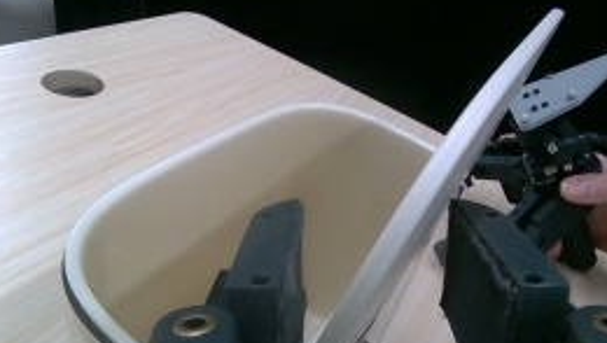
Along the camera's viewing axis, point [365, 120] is 23 centimeters out.
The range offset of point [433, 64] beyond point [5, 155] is 63 centimeters.
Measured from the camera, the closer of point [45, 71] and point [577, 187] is point [577, 187].
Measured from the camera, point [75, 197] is 34 centimeters away.
